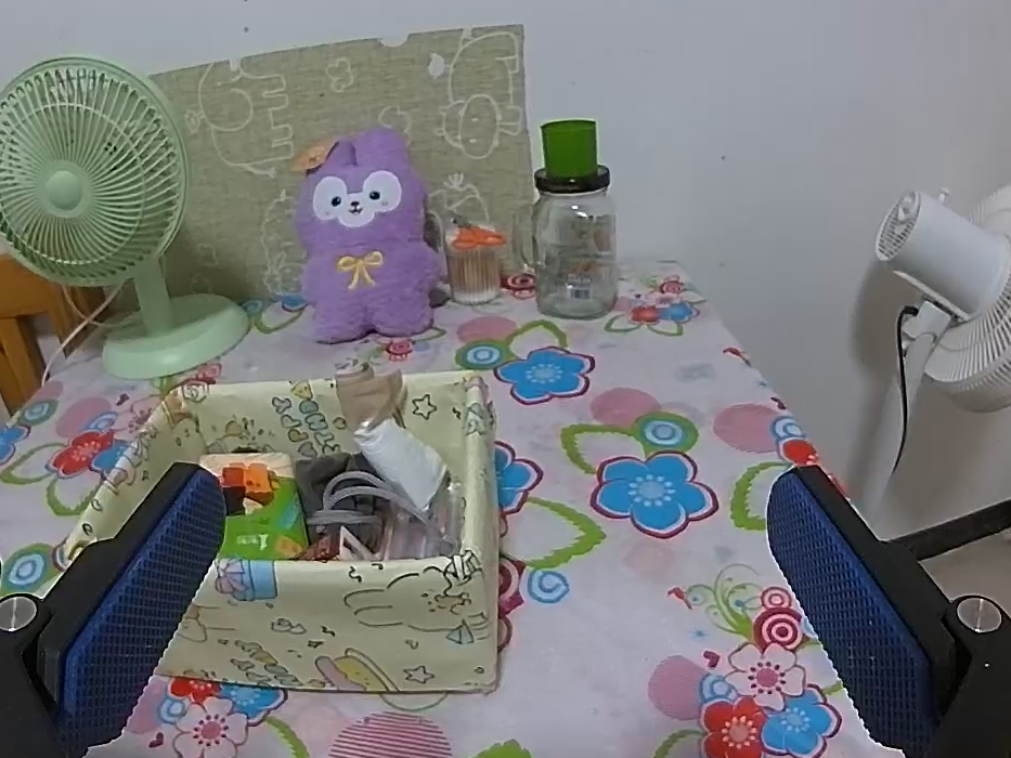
For my lab report, what is the width of the purple plush rabbit at <370, 275>?
[A] 6.3 centimeters [B] 25.5 centimeters [C] 12.7 centimeters [D] 3.2 centimeters
-> [C] 12.7 centimeters
Which one is farther, camera-wise: the purple plush rabbit at <370, 275> or the box at <364, 627>?
[A] the box [B] the purple plush rabbit
-> [B] the purple plush rabbit
i need the depth for the white fan at <1008, 275>
[A] 59.6 centimeters [B] 38.6 centimeters [C] 25.0 centimeters [D] 92.2 centimeters
-> [A] 59.6 centimeters
